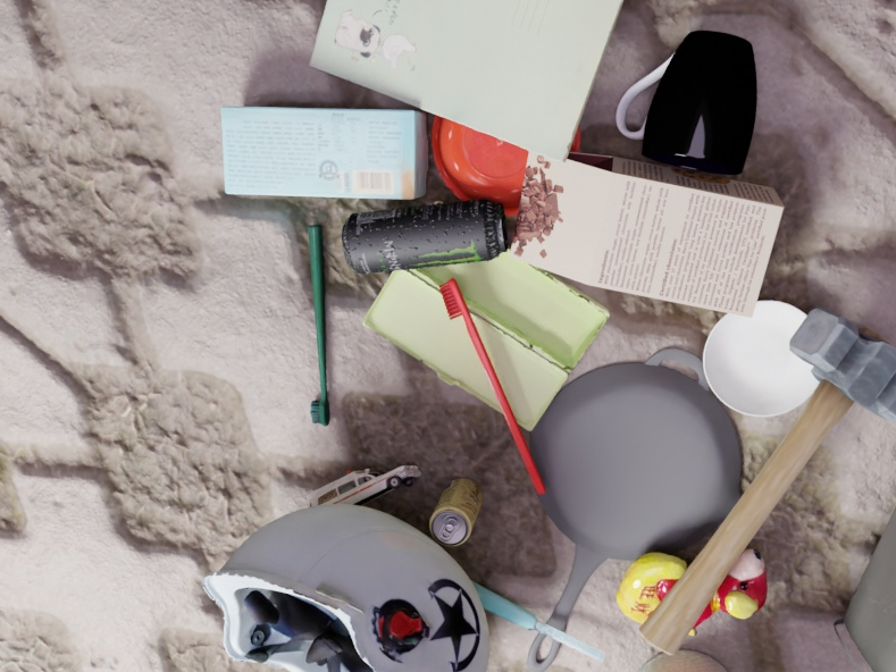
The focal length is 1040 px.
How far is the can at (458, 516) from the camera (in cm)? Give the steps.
Endpoints: (469, 478), (445, 545)
Actual span ≈ 6.6 cm
Span in the image = √((469 − 445)² + (545 − 478)²) = 71 px
Depth = focal length × actual span / span in the image = 1040 × 6.6 / 71 = 96.7 cm
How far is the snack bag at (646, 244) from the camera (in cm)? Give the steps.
Endpoints: (520, 202), (771, 256)
Actual span ≈ 21.4 cm
Span in the image = √((771 − 520)² + (256 − 202)²) = 257 px
Depth = focal length × actual span / span in the image = 1040 × 21.4 / 257 = 86.6 cm
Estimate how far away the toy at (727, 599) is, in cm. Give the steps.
Endpoints: (616, 595), (767, 590)
Actual span ≈ 13.9 cm
Span in the image = √((767 − 616)² + (595 − 590)²) = 151 px
Depth = focal length × actual span / span in the image = 1040 × 13.9 / 151 = 95.7 cm
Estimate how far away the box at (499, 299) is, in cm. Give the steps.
Endpoints: (383, 237), (572, 369)
Actual span ≈ 20.7 cm
Span in the image = √((572 − 383)² + (369 − 237)²) = 231 px
Depth = focal length × actual span / span in the image = 1040 × 20.7 / 231 = 93.2 cm
